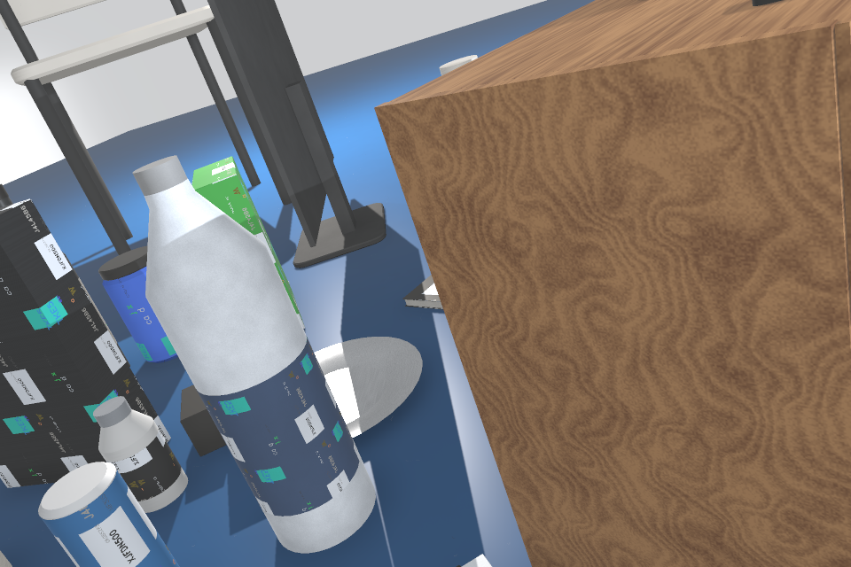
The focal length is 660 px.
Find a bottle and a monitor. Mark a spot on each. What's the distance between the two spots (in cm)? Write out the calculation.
Bottle: pixel (139, 454), depth ≈ 61.3 cm
Monitor: pixel (293, 132), depth ≈ 105.0 cm
Difference in the image plane ≈ 40.3 cm
Depth difference = 105.0 - 61.3 = 43.7 cm
Total distance = sqrt(difference in the image plane^2 + depth difference^2) = sqrt(40.3^2 + 43.7^2) = 59.4 cm
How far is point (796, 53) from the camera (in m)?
0.186
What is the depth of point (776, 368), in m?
0.240
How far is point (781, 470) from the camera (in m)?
0.262
